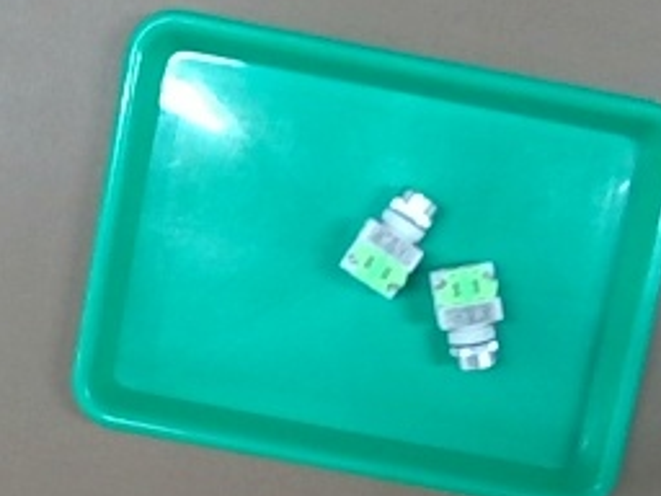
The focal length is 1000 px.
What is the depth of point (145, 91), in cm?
59.9
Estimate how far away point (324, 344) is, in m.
0.627
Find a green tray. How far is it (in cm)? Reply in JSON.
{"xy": [262, 138], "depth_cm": 61.3}
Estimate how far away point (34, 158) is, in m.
0.615
